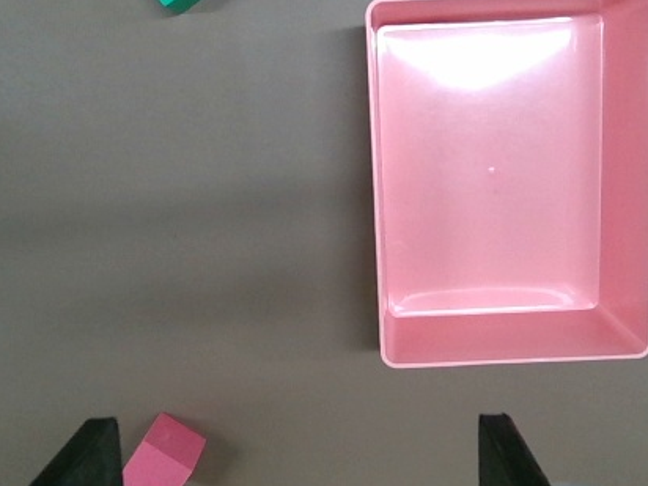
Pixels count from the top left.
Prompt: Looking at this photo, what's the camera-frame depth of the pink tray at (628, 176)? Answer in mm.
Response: 544 millimeters

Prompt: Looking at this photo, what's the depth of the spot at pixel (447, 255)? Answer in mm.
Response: 626 millimeters

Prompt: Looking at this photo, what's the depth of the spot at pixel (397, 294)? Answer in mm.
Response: 640 millimeters

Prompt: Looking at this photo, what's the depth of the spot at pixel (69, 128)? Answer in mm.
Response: 620 millimeters

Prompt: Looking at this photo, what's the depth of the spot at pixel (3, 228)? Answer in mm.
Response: 651 millimeters

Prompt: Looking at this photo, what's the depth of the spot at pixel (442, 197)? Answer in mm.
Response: 611 millimeters

